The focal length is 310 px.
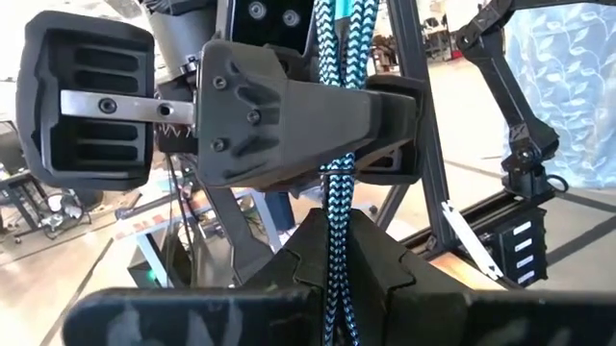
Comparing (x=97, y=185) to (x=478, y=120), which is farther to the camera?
(x=478, y=120)

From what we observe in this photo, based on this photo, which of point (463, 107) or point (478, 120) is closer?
point (478, 120)

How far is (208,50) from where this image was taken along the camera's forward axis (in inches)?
4.70

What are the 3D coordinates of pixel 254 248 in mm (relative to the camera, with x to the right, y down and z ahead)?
(-92, 119, 513)

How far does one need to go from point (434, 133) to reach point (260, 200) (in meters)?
1.31

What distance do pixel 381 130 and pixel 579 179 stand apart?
2611 mm

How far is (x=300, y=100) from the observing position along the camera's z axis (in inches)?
4.00

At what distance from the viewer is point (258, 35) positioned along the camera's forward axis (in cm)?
16.8

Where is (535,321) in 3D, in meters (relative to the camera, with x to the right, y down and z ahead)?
(0.026, 0.017, 0.036)

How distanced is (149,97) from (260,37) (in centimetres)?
6.8

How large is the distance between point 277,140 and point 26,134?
0.09 metres

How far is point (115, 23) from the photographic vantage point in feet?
0.39

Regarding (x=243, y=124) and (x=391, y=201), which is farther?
(x=391, y=201)

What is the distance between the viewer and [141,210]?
1.65 meters

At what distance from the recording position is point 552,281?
1.50 meters

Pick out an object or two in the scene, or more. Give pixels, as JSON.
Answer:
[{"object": "braided cord", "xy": [335, 208]}]

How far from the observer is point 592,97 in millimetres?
1810

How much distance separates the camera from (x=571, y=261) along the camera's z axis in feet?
5.17
